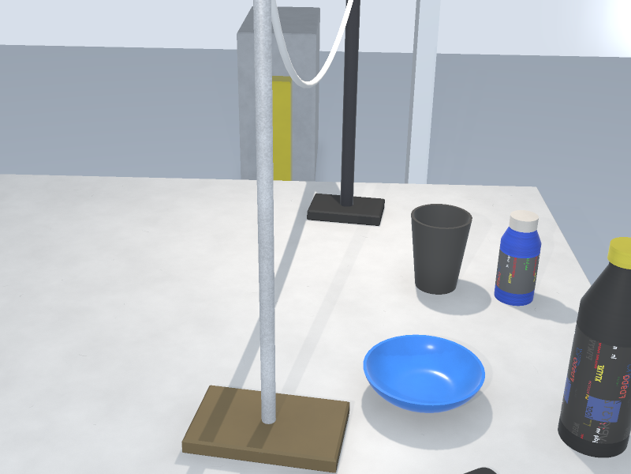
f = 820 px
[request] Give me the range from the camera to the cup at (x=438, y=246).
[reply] It's 889 millimeters away.
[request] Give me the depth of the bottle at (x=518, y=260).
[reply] The camera is 879 millimeters from the bottle at (x=518, y=260).
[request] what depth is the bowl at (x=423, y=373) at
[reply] I'd say 779 millimeters.
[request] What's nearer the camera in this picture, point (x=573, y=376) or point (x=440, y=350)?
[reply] Going with point (x=573, y=376).
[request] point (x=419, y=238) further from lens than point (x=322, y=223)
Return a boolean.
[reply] false
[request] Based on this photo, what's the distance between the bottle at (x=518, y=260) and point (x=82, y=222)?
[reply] It's about 569 millimeters.
